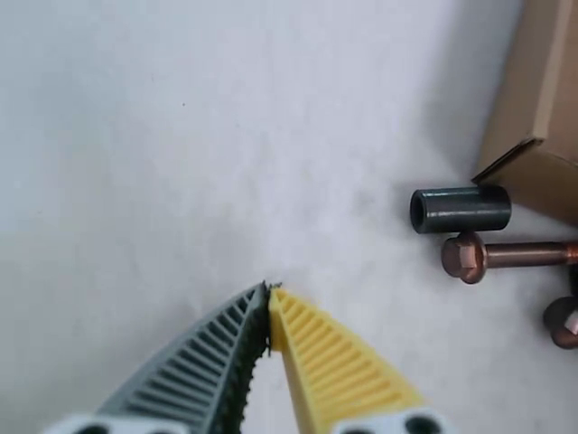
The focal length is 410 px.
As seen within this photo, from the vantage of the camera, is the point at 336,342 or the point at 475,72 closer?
the point at 336,342

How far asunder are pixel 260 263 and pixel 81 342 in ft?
0.238

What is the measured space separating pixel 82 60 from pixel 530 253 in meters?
0.209

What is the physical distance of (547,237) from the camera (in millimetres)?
169

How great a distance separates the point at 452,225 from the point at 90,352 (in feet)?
0.476

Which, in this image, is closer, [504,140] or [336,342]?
[336,342]

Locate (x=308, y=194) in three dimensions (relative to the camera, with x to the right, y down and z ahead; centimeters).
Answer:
(0.8, -1.0, 17.2)

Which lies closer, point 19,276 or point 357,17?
point 19,276

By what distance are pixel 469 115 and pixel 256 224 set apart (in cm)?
10.8

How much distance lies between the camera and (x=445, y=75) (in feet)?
0.626

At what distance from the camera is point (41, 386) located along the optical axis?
5.85 inches

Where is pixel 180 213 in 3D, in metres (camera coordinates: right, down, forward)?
(-0.045, -0.002, 0.169)

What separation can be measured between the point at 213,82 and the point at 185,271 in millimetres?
87

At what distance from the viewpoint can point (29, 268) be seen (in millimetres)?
161

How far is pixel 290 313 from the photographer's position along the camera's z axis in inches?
4.66

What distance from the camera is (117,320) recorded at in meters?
0.156

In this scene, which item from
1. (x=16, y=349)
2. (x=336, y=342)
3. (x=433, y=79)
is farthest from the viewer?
(x=433, y=79)

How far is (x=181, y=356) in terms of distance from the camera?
98 mm

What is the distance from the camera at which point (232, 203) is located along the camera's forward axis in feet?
0.559

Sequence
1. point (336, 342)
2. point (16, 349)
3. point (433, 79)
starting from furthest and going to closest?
point (433, 79), point (16, 349), point (336, 342)

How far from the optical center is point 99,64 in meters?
0.188

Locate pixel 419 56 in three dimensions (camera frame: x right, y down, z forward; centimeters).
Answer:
(6.1, -7.7, 19.4)

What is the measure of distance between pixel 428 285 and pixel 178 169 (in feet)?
0.373
